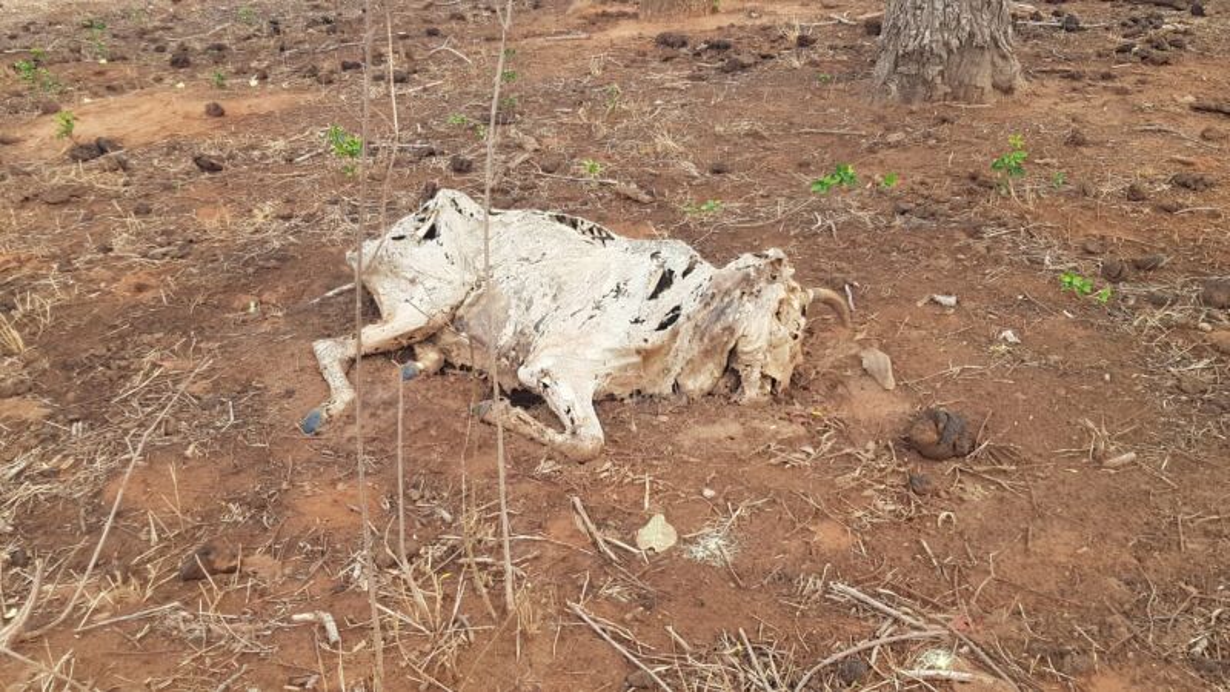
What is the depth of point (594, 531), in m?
3.582
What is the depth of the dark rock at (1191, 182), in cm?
584.8
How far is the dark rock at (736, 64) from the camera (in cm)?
901.2
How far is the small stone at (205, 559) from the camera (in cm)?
346.9
